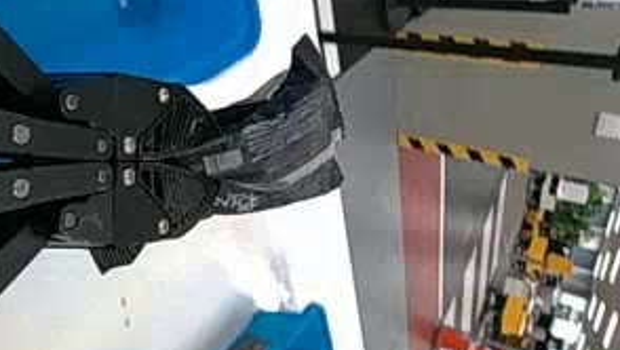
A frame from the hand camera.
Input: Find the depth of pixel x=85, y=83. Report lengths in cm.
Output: about 14.5cm
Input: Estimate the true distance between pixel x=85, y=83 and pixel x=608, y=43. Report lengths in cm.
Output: about 251.5cm
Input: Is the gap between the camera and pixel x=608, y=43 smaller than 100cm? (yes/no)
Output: no
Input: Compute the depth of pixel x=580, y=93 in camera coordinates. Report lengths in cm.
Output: about 207.4cm
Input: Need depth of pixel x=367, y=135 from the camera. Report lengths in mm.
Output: about 2489mm
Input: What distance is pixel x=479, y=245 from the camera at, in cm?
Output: about 612.3cm
